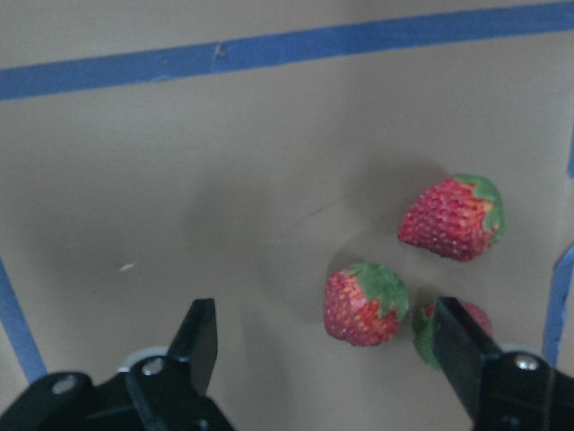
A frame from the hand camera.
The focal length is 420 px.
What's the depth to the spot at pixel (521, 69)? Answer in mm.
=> Approximately 154 mm
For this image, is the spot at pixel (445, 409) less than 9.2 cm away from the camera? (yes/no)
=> No
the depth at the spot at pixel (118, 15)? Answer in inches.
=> Approximately 5.3 in
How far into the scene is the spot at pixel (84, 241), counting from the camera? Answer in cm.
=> Approximately 16.1 cm
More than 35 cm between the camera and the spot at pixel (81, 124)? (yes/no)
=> No
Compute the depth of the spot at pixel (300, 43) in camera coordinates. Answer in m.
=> Approximately 0.143 m
